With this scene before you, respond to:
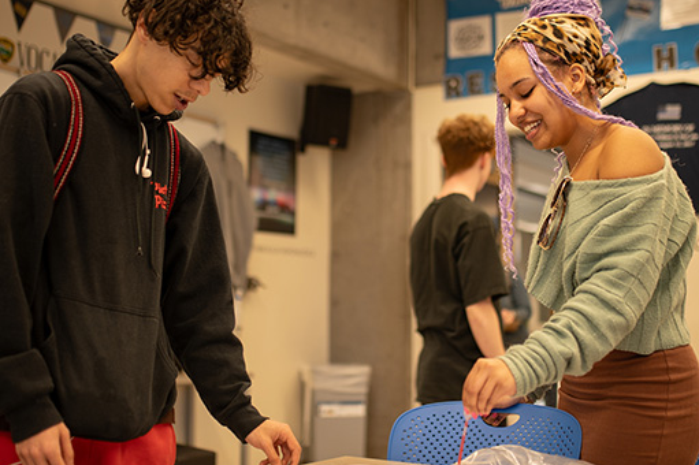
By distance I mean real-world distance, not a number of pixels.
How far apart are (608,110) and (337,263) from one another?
78.2 inches

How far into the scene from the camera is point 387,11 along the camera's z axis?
532 centimetres

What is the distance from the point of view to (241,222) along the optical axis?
4.75 meters

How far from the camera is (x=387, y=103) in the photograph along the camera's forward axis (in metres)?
5.49

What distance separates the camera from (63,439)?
3.79 ft

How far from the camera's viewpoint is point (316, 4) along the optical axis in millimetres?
4714

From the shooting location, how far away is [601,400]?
4.81ft

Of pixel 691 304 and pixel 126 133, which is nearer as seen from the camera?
pixel 126 133

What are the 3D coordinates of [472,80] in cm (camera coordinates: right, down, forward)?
(75, -93, 522)

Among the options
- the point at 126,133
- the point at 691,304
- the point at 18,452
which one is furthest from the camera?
the point at 691,304

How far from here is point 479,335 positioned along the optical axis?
2566mm

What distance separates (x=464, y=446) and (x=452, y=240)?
1017 millimetres

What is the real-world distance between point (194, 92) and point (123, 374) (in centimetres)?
48

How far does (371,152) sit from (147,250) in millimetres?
4220

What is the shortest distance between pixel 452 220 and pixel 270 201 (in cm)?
267

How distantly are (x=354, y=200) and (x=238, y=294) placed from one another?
1.21 metres

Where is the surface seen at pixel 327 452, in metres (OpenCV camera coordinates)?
(-0.13, 1.27, 4.93)

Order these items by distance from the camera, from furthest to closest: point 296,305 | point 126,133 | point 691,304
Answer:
1. point 296,305
2. point 691,304
3. point 126,133

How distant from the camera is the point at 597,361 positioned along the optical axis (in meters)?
1.39

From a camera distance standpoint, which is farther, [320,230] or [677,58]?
[320,230]

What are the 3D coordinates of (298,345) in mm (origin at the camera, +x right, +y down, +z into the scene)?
(-322, 717, 5397)

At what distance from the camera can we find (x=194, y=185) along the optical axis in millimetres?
1555

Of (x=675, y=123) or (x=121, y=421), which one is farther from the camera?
(x=675, y=123)
